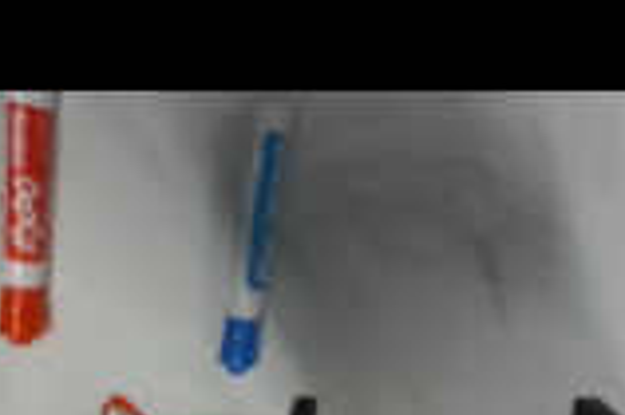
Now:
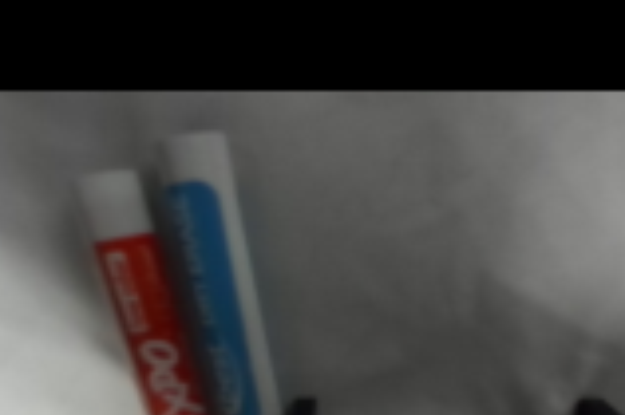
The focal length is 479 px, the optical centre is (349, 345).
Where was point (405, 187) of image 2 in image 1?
[201, 160]
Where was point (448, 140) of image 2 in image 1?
[232, 144]
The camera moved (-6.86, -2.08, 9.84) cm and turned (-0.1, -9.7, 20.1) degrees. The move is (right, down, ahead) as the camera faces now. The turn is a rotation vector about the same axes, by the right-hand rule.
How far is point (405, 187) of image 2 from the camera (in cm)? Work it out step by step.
Same point in image 1: (201, 160)
Lens distortion: small
Corrected for the turn = (201, 160) rotated by (0.1, 9.7, -20.1) degrees = (233, 213)
Shift in x = 233 − 405 = -172 px
Pixels from centre = 233 − 349 = -116 px
Depth = (focal length × move right − pixels from centre × move ahead) ÷ shift = (479 × (-6.86) − (-116) × 9.84) ÷ (-172) = (-3285.94 − (-1141.44)) ÷ (-172) = -2144.5 ÷ (-172) = 12.5 cm
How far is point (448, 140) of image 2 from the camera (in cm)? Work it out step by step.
Same point in image 1: (232, 144)
Lens distortion: small
Corrected for the turn = (232, 144) rotated by (0.1, 9.7, -20.1) degrees = (254, 187)
Shift in x = 254 − 448 = -194 px
Pixels from centre = 254 − 349 = -95 px
Depth = (focal length × move right − pixels from centre × move ahead) ÷ shift = (479 × (-6.86) − (-95) × 9.84) ÷ (-194) = (-3285.94 − (-934.8)) ÷ (-194) = -2351.14 ÷ (-194) = 12.1 cm
